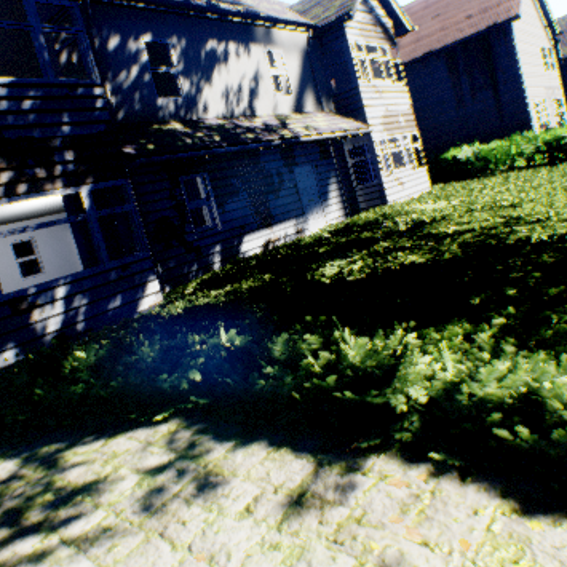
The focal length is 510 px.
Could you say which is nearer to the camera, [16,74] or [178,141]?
[178,141]

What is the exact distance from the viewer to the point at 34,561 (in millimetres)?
3453

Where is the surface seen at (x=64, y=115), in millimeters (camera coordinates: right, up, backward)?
(-4022, 3088, -8847)

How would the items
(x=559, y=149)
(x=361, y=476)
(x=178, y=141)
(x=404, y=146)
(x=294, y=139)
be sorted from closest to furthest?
(x=361, y=476) → (x=178, y=141) → (x=294, y=139) → (x=404, y=146) → (x=559, y=149)

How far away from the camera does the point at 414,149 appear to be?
70.5ft

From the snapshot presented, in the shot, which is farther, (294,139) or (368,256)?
(294,139)

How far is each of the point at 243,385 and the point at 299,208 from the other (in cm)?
1188

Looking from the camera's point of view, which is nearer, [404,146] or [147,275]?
[147,275]

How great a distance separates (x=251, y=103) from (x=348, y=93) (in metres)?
4.81

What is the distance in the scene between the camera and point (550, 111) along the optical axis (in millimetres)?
30875

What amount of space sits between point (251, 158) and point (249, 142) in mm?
1925

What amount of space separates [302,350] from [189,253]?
8.17 meters

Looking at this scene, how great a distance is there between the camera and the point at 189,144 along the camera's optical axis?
1131cm

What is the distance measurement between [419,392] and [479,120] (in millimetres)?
27644

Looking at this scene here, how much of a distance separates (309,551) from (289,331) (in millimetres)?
3346

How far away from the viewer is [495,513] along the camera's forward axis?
3335 millimetres

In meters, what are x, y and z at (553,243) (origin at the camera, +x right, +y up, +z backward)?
(4.23, 0.67, -8.56)

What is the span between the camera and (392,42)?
20575mm

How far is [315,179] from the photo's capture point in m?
17.2

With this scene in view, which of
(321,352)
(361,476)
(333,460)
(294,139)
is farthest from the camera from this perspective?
(294,139)

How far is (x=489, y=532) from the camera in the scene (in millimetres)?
3188

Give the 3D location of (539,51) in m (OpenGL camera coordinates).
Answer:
(14.69, 13.58, -30.69)

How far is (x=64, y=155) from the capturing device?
28.8 feet
